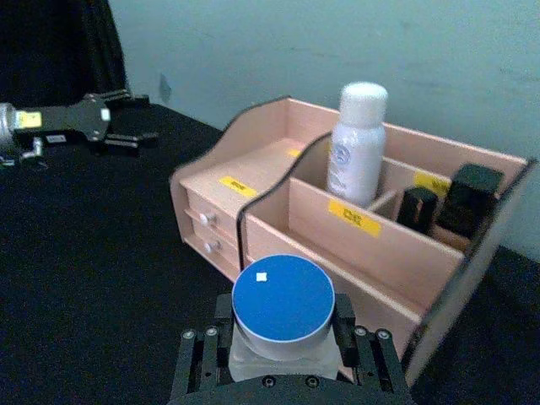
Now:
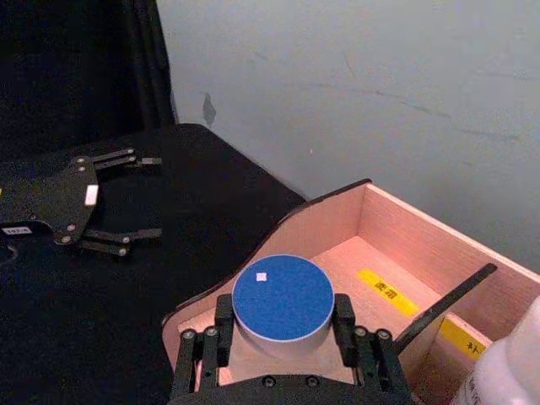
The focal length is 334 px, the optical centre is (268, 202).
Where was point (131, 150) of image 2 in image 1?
[124, 92]
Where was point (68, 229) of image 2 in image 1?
[95, 133]
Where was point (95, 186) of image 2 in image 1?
[107, 110]
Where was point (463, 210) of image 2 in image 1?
hidden
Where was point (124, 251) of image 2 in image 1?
[135, 144]
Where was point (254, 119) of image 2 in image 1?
[205, 88]
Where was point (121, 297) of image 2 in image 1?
[122, 208]
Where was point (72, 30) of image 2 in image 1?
[30, 23]
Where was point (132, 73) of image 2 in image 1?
[89, 63]
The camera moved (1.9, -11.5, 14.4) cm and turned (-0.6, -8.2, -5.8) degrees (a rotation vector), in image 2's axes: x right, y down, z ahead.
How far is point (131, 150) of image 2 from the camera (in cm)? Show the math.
Match in image 1: (124, 92)
Lens distortion: small
Without the rotation = (124, 92) rotated by (0.6, 8.2, 5.8) degrees = (189, 82)
Disparity in y = 82 - 150 = -68 px
Pixels from centre = 82 - 202 = -120 px
Depth = (focal length × move down - pixels from centre × move ahead) / disparity = (334 × (-11.5) - (-120) × 14.4) / (-68) = (-3841 - (-1728)) / (-68) = -2113 / (-68) = 31.1 cm
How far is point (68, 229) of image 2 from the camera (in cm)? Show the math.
Match in image 1: (95, 133)
Lens distortion: small
Without the rotation = (95, 133) rotated by (0.6, 8.2, 5.8) degrees = (159, 120)
Disparity in y = 120 - 229 = -109 px
Pixels from centre = 120 - 202 = -82 px
Depth = (focal length × move down - pixels from centre × move ahead) / disparity = (334 × (-11.5) - (-82) × 14.4) / (-109) = (-3841 - (-1180.8)) / (-109) = -2660.2 / (-109) = 24.4 cm
